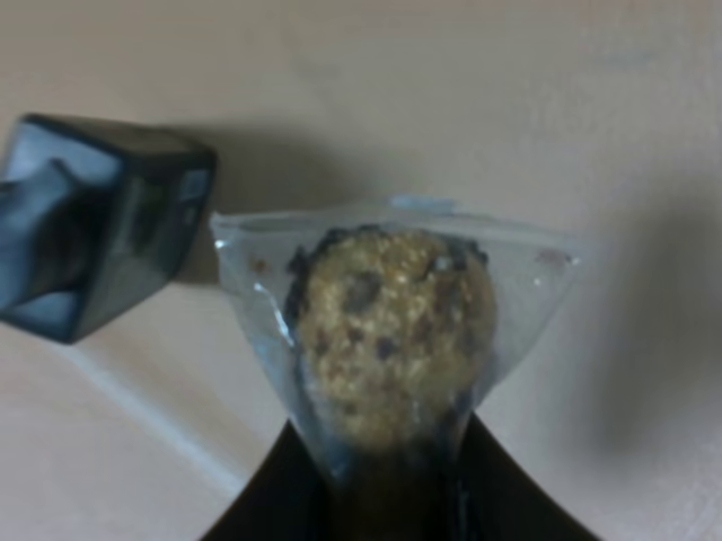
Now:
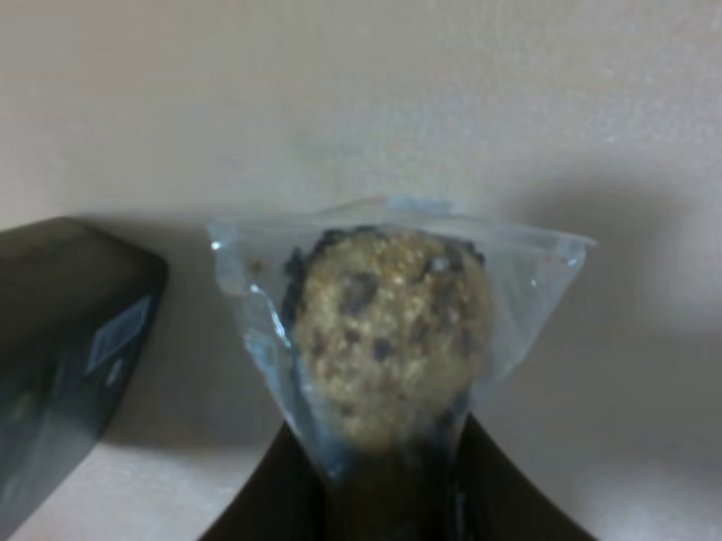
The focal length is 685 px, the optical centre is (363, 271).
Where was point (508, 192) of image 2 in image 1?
[433, 93]
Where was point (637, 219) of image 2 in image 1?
[515, 106]
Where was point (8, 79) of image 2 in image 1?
[108, 37]
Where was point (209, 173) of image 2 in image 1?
[240, 92]
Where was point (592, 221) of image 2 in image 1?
[488, 109]
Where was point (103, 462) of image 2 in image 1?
[176, 296]
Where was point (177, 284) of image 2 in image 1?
[222, 169]
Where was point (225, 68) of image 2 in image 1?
[248, 23]
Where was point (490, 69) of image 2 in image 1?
[416, 14]
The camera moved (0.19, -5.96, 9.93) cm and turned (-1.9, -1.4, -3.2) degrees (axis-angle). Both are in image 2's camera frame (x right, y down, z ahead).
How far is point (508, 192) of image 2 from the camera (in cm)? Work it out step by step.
In image 1: (433, 93)
Lens distortion: small
Without the rotation = (433, 93) rotated by (1.9, 1.4, 3.2) degrees = (461, 73)
Disparity in y = 73 − 192 = -119 px
Pixels from centre = 73 − 271 = -198 px
Depth = (focal length × move down − pixels from centre × move ahead) ÷ disparity = (685 × (-5.96) − (-198) × 9.93) ÷ (-119) = (-4082.6 − (-1966.14)) ÷ (-119) = -2116.46 ÷ (-119) = 17.8 cm
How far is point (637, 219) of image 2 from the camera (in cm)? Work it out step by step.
In image 1: (515, 106)
Lens distortion: small
Without the rotation = (515, 106) rotated by (1.9, 1.4, 3.2) degrees = (544, 90)
Disparity in y = 90 − 219 = -129 px
Pixels from centre = 90 − 271 = -181 px
Depth = (focal length × move down − pixels from centre × move ahead) ÷ disparity = (685 × (-5.96) − (-181) × 9.93) ÷ (-129) = (-4082.6 − (-1797.33)) ÷ (-129) = -2285.27 ÷ (-129) = 17.7 cm
